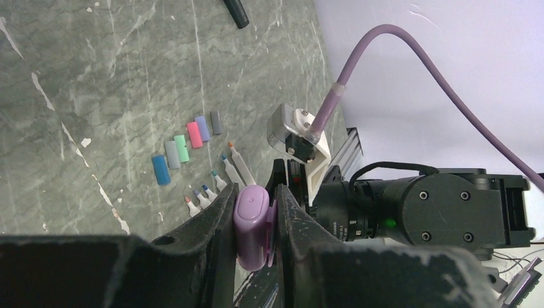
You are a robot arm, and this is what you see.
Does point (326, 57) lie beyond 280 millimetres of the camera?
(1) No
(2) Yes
2

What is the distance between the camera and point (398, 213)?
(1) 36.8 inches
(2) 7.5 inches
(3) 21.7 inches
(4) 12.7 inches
2

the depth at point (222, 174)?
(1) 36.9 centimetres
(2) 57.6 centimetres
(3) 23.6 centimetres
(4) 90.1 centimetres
1

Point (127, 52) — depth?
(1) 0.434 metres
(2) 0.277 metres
2

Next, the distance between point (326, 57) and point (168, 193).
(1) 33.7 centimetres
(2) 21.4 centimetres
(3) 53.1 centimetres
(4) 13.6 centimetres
3

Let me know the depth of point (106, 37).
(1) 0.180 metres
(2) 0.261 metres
2

